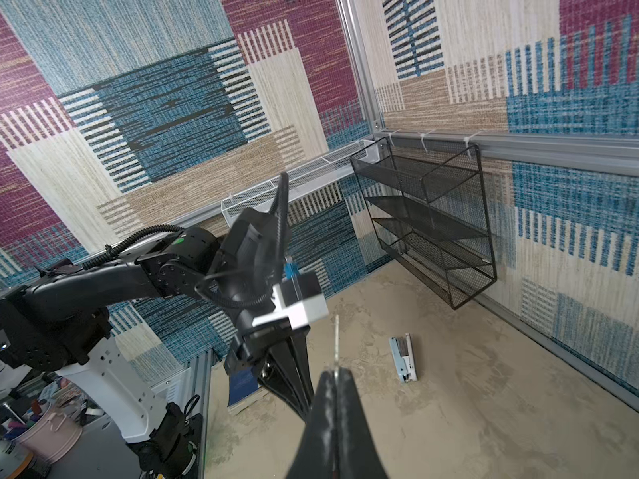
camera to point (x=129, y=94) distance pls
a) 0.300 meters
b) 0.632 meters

b)

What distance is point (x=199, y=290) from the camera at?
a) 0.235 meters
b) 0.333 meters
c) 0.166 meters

b)

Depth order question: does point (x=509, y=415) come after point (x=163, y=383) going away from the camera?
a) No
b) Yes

a)

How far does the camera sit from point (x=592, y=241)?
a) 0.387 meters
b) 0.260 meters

a)

